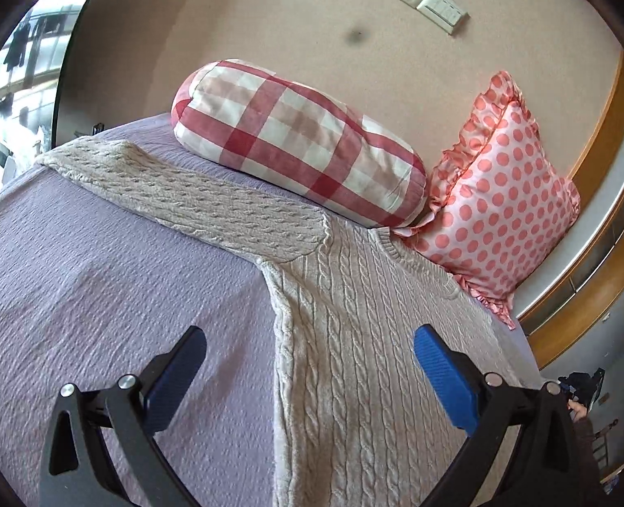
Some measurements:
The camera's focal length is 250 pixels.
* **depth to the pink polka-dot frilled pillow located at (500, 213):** 39 cm
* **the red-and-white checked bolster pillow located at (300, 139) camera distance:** 30 cm
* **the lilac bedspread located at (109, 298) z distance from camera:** 13 cm
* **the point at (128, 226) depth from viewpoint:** 18 cm
